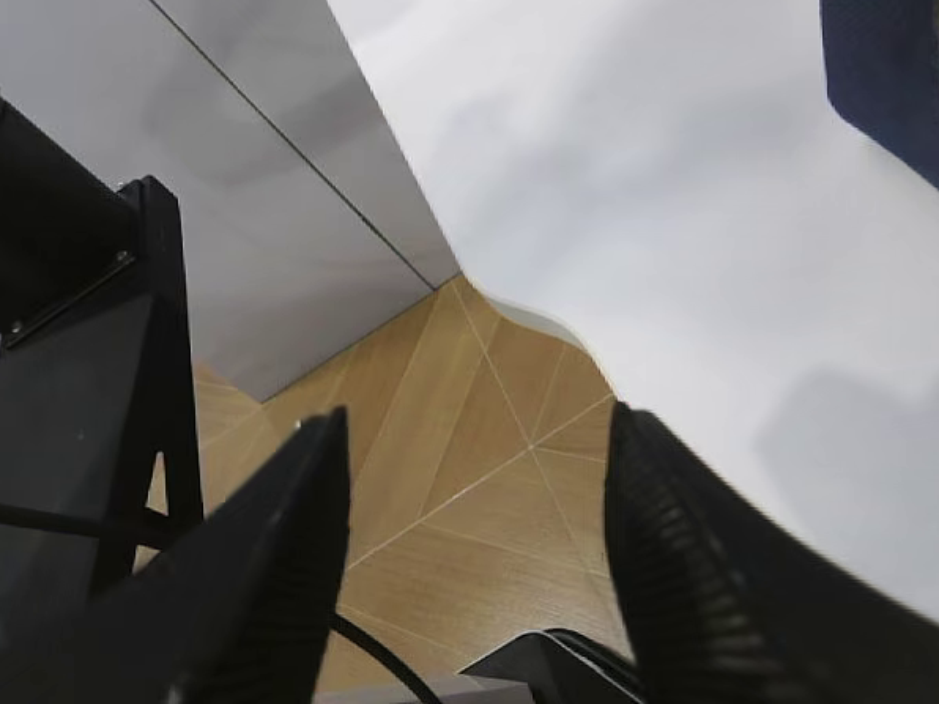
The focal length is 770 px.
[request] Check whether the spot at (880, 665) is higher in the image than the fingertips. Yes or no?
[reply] No
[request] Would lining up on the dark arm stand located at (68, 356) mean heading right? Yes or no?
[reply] No
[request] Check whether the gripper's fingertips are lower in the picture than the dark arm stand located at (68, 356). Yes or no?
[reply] Yes
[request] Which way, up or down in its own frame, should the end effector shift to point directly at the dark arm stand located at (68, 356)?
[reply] Down
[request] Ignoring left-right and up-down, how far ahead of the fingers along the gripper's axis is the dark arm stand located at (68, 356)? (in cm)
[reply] 27.4 cm
